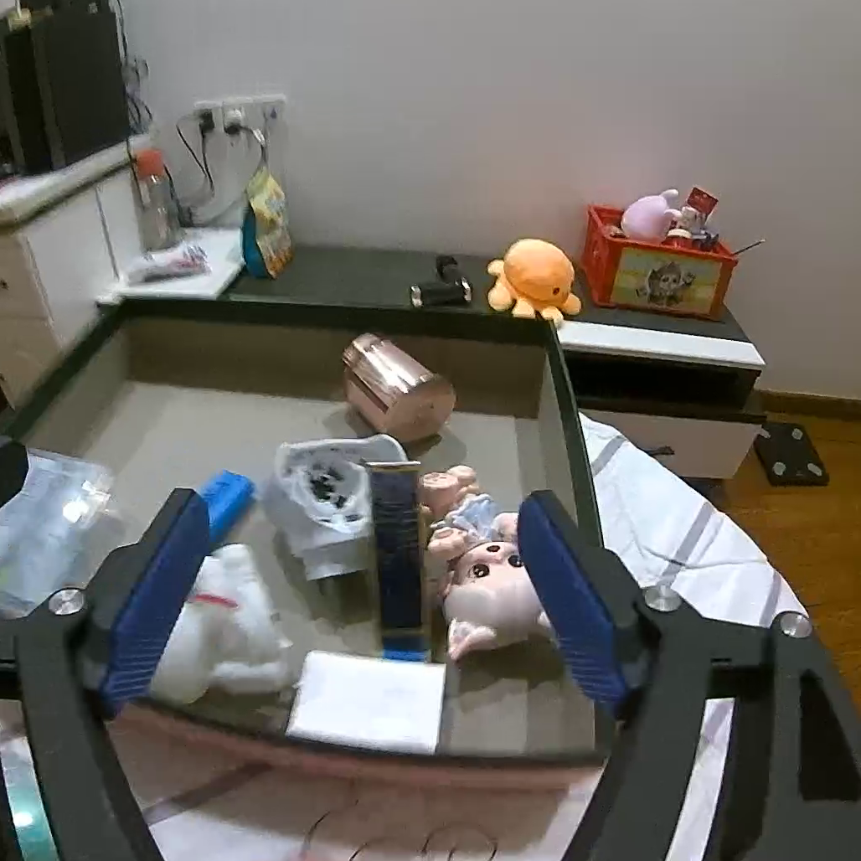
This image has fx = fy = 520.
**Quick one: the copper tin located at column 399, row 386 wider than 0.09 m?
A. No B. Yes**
A.

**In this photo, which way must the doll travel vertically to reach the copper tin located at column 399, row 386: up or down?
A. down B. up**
B.

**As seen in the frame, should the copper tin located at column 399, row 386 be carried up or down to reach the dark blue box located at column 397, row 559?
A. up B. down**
B.

